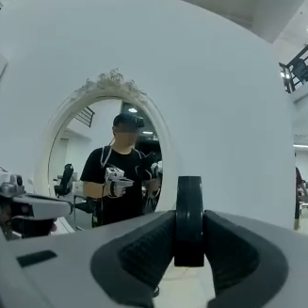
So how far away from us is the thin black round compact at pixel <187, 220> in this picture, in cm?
~10.0 centimetres
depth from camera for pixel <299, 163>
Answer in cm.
~333.6 centimetres
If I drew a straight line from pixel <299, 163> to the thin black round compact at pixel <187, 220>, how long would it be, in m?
~5.917 metres
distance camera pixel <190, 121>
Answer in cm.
~49.3 centimetres
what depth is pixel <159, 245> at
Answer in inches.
~3.3 inches
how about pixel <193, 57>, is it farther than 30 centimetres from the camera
yes
